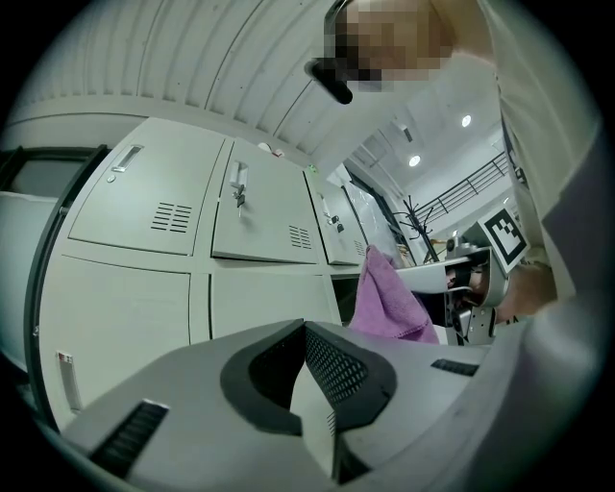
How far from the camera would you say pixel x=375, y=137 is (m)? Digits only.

3.403

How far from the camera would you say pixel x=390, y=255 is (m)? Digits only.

0.737

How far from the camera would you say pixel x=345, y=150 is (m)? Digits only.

1.325

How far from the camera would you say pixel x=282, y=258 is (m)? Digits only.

0.308

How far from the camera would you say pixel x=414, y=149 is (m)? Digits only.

3.610

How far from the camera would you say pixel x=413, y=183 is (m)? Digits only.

4.780

